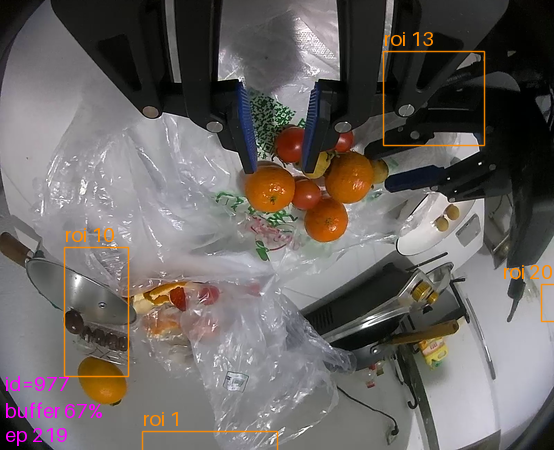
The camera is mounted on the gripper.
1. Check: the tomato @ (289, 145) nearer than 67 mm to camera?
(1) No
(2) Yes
1
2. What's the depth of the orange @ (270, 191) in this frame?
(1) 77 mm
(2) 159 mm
2
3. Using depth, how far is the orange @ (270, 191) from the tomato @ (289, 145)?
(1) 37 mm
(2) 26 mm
1
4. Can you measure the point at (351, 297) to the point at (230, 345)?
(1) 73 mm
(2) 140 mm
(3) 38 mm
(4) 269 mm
4
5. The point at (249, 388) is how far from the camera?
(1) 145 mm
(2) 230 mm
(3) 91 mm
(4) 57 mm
2
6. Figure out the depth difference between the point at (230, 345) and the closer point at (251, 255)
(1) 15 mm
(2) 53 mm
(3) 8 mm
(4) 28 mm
2
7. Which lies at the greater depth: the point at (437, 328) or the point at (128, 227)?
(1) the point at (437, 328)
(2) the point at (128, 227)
1
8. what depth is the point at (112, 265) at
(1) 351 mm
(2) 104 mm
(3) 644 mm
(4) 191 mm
2
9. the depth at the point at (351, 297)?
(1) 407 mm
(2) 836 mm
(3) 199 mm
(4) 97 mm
1
